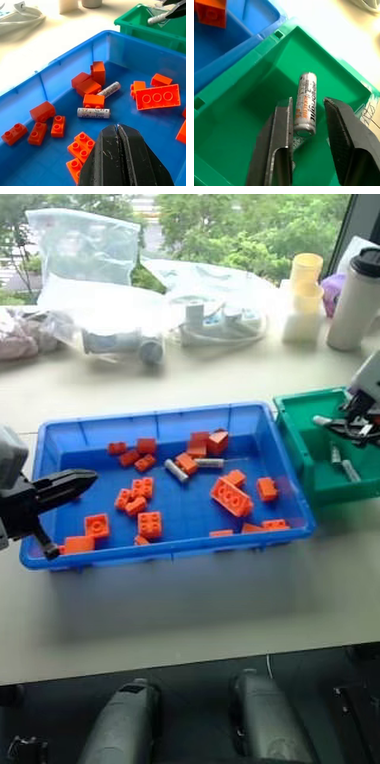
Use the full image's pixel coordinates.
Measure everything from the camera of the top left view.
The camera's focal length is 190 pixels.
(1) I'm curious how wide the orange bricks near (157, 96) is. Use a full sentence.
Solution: A grasp on the orange bricks near (157, 96) requires a jaw opening of about 31 mm.
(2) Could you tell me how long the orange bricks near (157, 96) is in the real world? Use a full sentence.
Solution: In the real world, the longest dimension of the orange bricks near (157, 96) is about 60 mm.
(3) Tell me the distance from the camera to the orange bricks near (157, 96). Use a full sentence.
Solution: From where the picture was taken, the orange bricks near (157, 96) are about 271 mm away.
